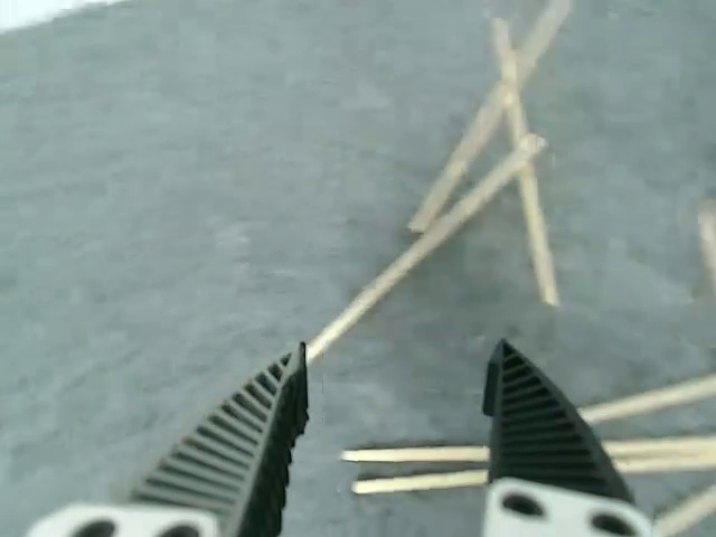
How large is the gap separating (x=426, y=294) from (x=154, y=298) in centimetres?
15.0

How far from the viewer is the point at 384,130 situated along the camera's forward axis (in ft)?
1.008

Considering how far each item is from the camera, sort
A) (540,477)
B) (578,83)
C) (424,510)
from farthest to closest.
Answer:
(578,83)
(424,510)
(540,477)

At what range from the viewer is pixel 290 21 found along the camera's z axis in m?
0.348

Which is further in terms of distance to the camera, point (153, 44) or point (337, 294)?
point (153, 44)

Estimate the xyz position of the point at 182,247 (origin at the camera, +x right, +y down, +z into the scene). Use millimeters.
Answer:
(-99, -14, 290)

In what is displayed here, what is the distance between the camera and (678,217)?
10.59 inches

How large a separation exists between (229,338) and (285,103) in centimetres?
15.4

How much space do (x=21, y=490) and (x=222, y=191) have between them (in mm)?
189

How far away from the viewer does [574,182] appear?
0.928ft

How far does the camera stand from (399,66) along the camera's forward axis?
0.323m

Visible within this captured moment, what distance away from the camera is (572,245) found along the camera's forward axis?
0.891ft

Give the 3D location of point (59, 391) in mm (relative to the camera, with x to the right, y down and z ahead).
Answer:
(-158, 64, 271)

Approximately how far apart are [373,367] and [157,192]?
6.64 inches

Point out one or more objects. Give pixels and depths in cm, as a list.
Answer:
- long slanted chopstick [425,247]: 27.8 cm

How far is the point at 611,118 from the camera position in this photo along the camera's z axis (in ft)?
0.960

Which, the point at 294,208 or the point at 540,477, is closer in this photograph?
the point at 540,477

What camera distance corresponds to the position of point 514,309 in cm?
26.3
